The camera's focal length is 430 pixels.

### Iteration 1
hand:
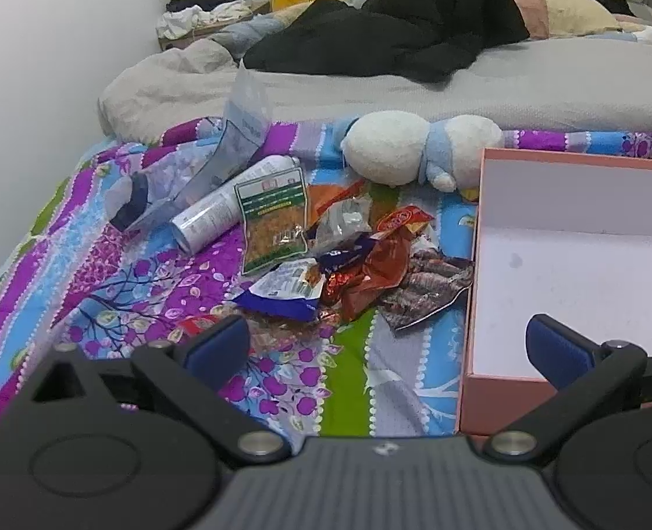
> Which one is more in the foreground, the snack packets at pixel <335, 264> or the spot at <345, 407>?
the spot at <345, 407>

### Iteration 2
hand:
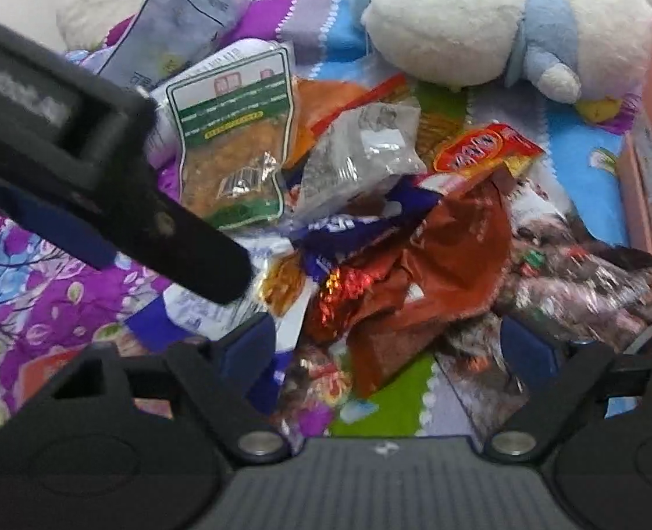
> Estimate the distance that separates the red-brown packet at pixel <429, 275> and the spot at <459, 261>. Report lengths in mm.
16 mm
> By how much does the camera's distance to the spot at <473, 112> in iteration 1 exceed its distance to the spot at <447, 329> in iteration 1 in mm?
228 mm
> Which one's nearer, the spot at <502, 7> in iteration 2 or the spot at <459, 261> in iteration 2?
the spot at <459, 261> in iteration 2
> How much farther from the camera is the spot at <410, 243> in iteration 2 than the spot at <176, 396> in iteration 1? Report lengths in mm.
141 mm
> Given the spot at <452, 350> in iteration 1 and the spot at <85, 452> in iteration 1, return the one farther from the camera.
the spot at <452, 350> in iteration 1
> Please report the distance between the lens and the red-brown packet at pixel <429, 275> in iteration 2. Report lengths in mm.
201 mm
